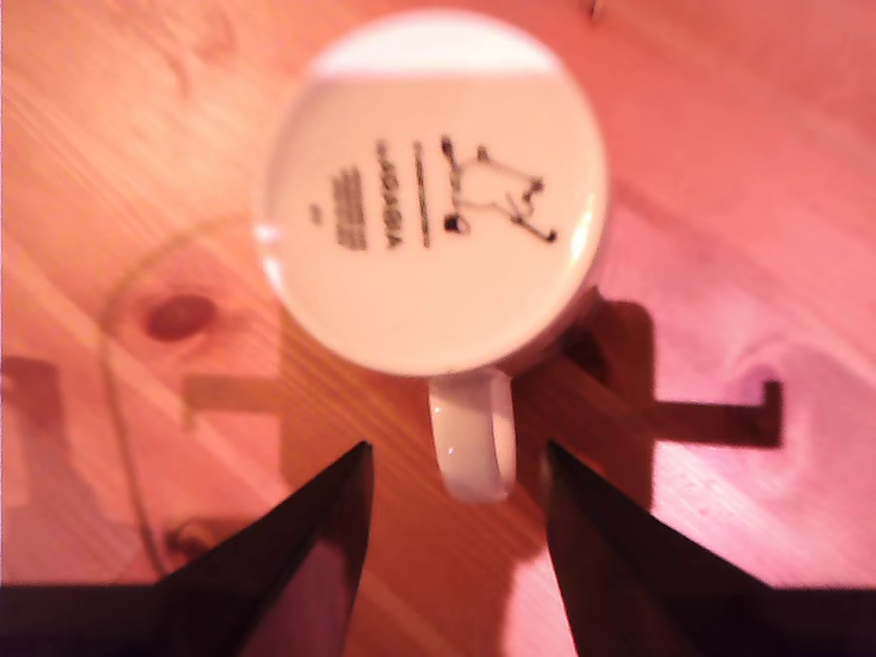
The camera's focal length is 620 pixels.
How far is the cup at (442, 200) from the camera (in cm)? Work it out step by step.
Actual span ~ 7.2 cm
Opposite edges: (368, 368), (519, 30)
Span in pixels = sqrt((519 - 368)**2 + (368 - 30)**2) = 370 px
Distance from the camera = focal length * actual span / span in pixels = 620 * 7.2 / 370 = 12.1 cm
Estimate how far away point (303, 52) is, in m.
0.212
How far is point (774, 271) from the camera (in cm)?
18.5
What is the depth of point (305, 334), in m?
0.210
